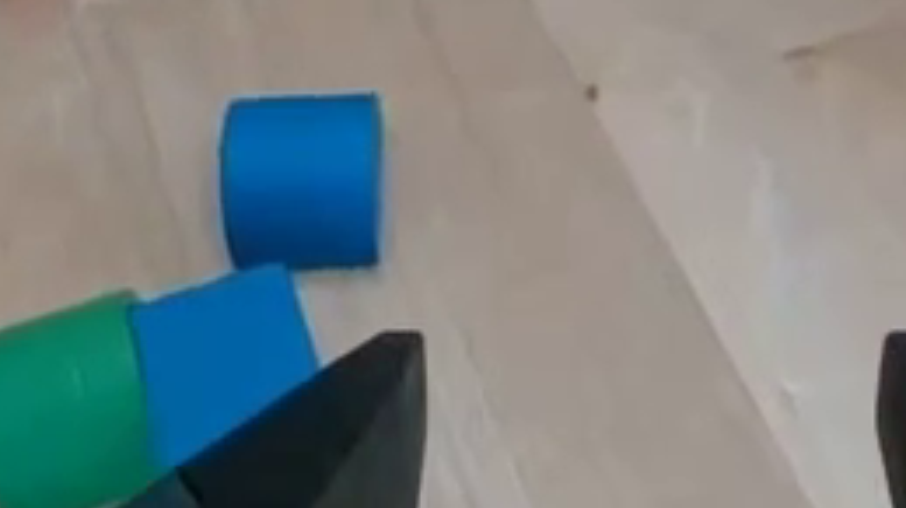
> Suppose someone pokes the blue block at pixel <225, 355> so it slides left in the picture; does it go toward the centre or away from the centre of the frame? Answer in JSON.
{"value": "away from the centre"}
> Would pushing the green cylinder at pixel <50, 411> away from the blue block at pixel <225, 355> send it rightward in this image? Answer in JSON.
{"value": "no"}
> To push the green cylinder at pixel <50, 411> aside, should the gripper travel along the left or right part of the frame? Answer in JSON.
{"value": "left"}
